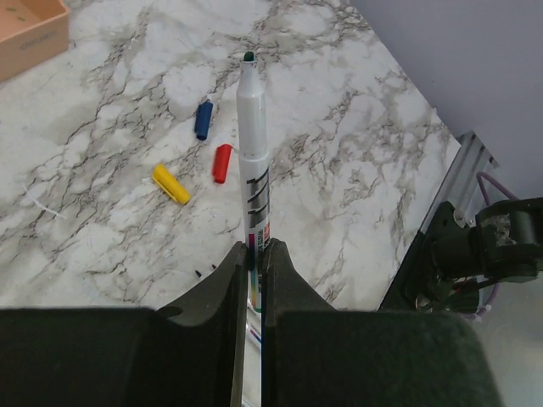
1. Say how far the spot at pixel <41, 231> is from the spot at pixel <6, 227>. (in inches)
roughly 0.8 inches
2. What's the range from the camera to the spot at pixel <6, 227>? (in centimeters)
roughly 23.6 centimeters
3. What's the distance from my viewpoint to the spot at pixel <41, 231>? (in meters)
roughly 0.246 meters
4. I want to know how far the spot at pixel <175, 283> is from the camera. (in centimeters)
roughly 28.4 centimeters
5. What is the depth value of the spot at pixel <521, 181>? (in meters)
roughly 0.641 meters
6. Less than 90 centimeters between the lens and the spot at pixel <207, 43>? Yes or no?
yes
